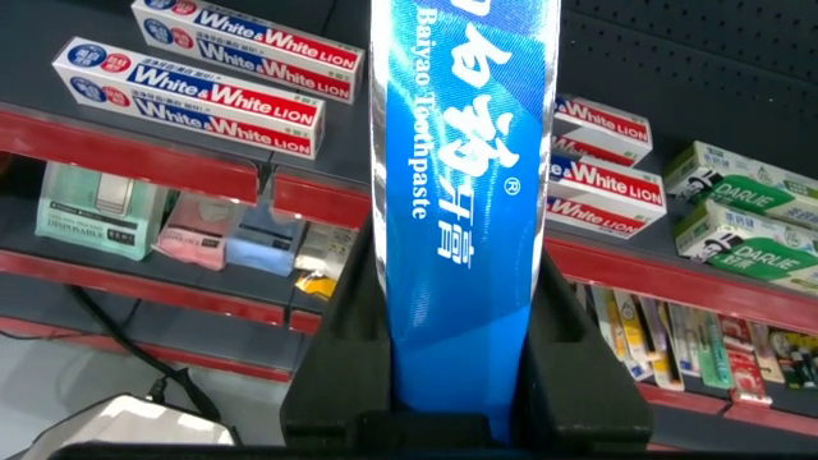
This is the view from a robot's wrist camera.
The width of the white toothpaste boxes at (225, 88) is 0.05 meters.
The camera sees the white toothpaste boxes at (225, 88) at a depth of 0.36 meters.
